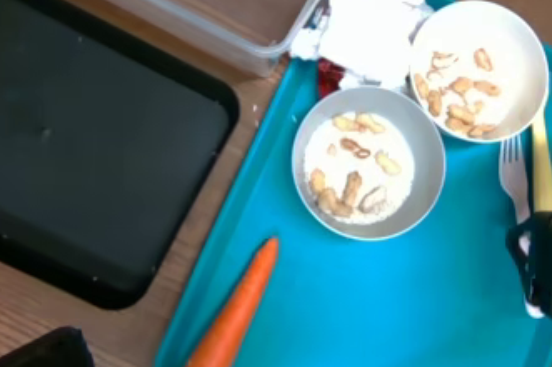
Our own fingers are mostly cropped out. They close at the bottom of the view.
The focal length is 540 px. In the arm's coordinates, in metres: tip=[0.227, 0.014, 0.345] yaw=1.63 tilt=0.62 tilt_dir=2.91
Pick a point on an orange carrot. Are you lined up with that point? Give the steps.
Orange carrot: pixel (209, 364)
Spot straight below the gripper: (262, 264)
Offset right in the picture ≈ -0.036 m
Offset up in the picture ≈ -0.073 m
Picture right, in the arm's axes = (cos(yaw), sin(yaw)) = (cos(1.63), sin(1.63)) = (-0.059, 0.998)
Picture up, in the arm's axes = (-sin(yaw), cos(yaw)) = (-0.998, -0.059)
Move = offset right × picture right + offset up × picture up = -0.036 × (-0.059, 0.998) + (-0.073) × (-0.998, -0.059) = (0.075, -0.032) m
New position = tip + move = (0.227, 0.014) + (0.075, -0.032) = (0.302, -0.018) m
Length of the move = √(0.075² + (-0.032)²) = 0.082 m
Lined up (within 0.02 m)? 0.082 ≥ 0.02, so no
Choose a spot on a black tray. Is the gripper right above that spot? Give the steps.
Black tray: pixel (17, 125)
Spot straight below the gripper: (262, 264)
Offset right in the picture ≈ -0.191 m
Offset up in the picture ≈ 0.104 m
Picture right, in the arm's axes = (cos(yaw), sin(yaw)) = (cos(1.63), sin(1.63)) = (-0.059, 0.998)
Picture up, in the arm's axes = (-sin(yaw), cos(yaw)) = (-0.998, -0.059)
Move = offset right × picture right + offset up × picture up = -0.191 × (-0.059, 0.998) + 0.104 × (-0.998, -0.059) = (-0.093, -0.197) m
New position = tip + move = (0.227, 0.014) + (-0.093, -0.197) = (0.134, -0.183) m
Length of the move = √((-0.093)² + (-0.197)²) = 0.218 m
Lined up (within 0.02 m)? 0.218 ≥ 0.02, so no
